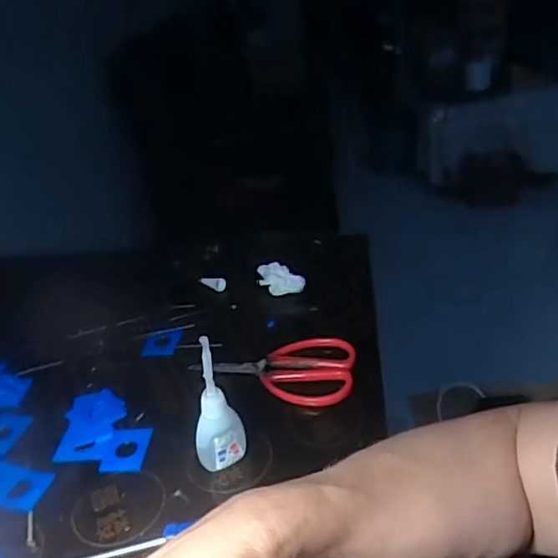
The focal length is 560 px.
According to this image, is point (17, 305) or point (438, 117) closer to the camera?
point (17, 305)

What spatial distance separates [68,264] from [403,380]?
147.5cm

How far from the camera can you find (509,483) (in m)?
0.329

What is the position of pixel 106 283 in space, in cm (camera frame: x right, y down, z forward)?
(-21.9, 0.6, 70.8)

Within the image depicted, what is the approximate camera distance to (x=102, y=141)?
2.368 feet

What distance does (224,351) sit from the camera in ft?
1.691

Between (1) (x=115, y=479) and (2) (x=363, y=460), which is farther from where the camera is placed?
(1) (x=115, y=479)

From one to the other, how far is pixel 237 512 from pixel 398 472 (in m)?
0.100

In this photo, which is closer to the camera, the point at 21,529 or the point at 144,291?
the point at 21,529

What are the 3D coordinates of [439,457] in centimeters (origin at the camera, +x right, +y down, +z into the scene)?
(9.6, 10.7, 33.3)

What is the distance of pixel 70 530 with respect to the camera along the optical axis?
0.374 m

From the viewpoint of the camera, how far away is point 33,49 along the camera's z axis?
1.925 ft

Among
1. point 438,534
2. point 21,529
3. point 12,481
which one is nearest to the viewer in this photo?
point 438,534

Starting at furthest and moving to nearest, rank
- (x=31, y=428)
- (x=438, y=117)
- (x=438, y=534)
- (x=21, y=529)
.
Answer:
1. (x=438, y=117)
2. (x=31, y=428)
3. (x=21, y=529)
4. (x=438, y=534)

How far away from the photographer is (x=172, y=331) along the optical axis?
0.550 m

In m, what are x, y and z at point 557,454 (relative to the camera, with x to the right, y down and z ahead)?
(0.155, 0.098, 0.311)

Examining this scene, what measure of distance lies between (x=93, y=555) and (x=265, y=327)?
258 mm

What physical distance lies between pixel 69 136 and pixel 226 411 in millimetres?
511

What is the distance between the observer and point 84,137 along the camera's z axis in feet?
2.376

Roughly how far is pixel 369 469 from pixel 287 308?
28.3cm

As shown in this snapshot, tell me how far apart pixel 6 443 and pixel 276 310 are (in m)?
0.277

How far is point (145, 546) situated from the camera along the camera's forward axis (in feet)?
1.132

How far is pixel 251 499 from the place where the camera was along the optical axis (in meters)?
0.284
